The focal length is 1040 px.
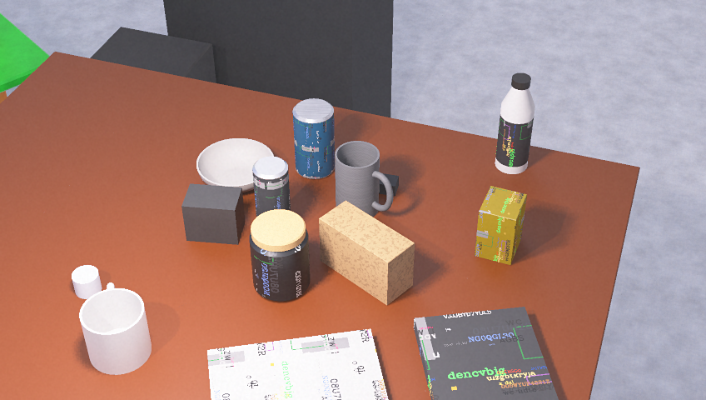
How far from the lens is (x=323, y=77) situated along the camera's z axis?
8.672 ft

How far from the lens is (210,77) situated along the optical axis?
260.5 cm

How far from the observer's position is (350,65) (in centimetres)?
259.1

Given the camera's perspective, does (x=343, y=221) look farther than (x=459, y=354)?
Yes

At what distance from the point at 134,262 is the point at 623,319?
142.6 centimetres

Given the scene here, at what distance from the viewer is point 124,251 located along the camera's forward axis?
62.98 inches

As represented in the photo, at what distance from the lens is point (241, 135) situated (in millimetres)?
1824

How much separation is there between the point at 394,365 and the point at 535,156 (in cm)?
52.8

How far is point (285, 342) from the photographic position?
4.702ft

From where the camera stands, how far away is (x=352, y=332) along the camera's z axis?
144.6 centimetres

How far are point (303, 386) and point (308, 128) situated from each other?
0.458 m

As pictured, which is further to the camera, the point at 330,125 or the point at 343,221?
the point at 330,125

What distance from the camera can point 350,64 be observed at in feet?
8.494

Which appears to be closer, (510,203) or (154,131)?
(510,203)

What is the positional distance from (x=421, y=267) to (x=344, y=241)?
0.454 ft

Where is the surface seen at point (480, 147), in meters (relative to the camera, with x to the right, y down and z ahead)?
(0.220, -0.089, 1.795)

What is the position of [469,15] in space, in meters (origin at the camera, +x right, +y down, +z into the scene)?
(0.414, -0.652, 3.697)
